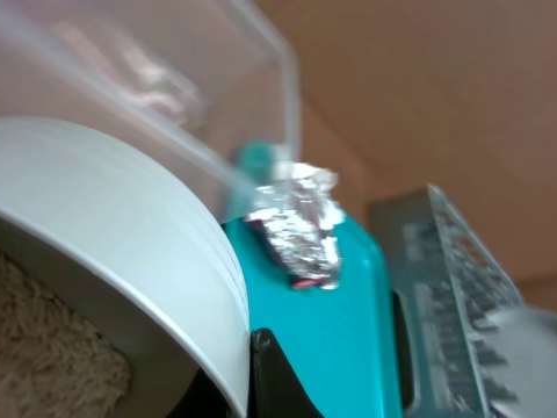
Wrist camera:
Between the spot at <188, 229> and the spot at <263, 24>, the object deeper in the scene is the spot at <263, 24>.
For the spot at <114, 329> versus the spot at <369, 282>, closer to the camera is the spot at <114, 329>.
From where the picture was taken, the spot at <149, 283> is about 60 mm away.
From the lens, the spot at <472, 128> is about 656 mm away.
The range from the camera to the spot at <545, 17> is 505 mm.
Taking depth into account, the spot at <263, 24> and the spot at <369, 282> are 359 mm apart.
